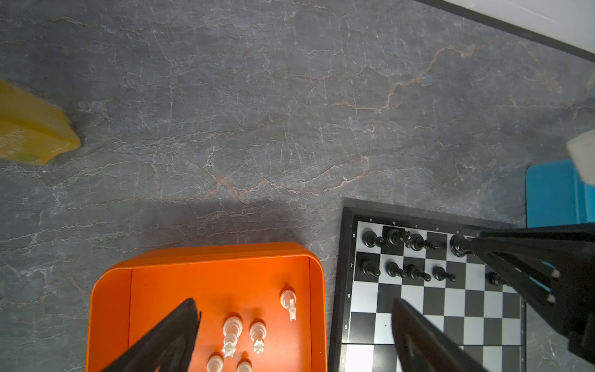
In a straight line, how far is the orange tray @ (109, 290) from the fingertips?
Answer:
17.3 centimeters
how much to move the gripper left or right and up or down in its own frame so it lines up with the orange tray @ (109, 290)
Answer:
15.2 centimeters left / 5.8 centimeters down
